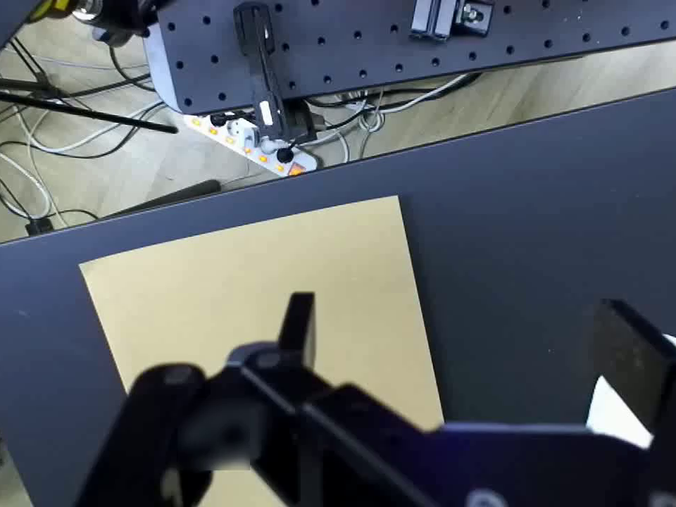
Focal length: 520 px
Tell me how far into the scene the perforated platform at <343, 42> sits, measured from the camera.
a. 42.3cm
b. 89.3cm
a.
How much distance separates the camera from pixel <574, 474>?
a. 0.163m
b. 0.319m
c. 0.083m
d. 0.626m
c.
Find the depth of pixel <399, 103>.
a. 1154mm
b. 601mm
a.
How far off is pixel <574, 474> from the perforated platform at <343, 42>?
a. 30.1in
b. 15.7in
b.
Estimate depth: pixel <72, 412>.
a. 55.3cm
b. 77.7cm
a.
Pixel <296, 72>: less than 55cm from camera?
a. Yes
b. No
a.
